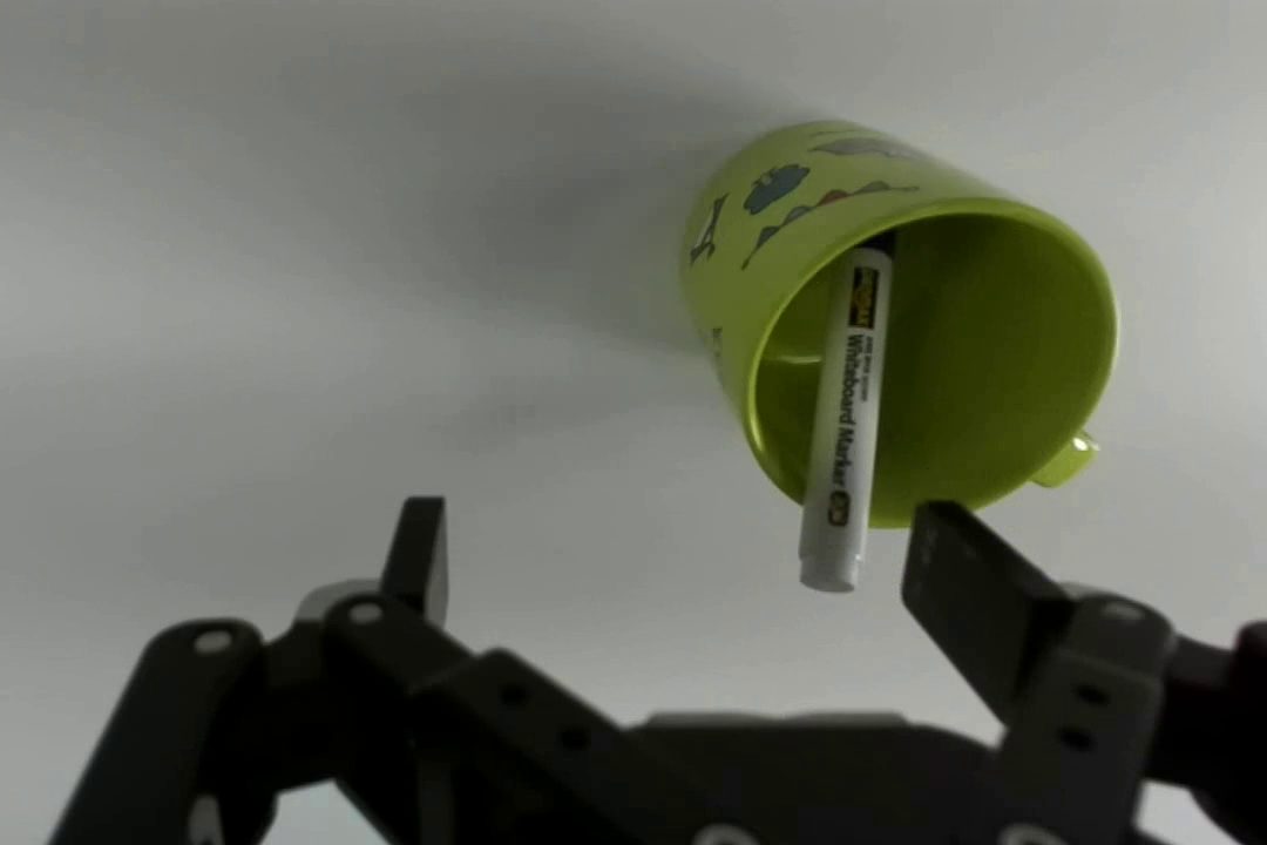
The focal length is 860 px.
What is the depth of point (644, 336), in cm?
29.5
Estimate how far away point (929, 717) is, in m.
0.391
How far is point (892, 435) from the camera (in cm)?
25.0
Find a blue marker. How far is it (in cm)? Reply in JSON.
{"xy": [848, 412], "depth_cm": 21.2}
